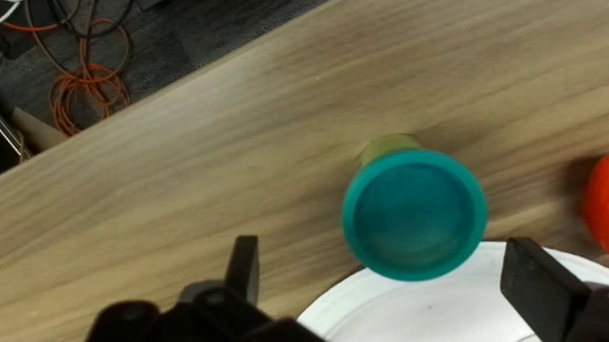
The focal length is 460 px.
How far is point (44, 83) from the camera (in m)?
1.336
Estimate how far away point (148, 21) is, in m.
1.246
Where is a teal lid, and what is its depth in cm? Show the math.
Location: (414, 201)
Edge pixels: (342, 215), (486, 215)
Span in pixels = 486 - 342 = 144 px
Physical span: about 5.0 cm
Distance from the camera = focal length * physical span / span in pixels = 460 * 5.0 / 144 = 16.0 cm
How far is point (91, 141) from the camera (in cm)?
22.4
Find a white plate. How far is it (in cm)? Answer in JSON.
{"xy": [445, 315], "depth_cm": 23.9}
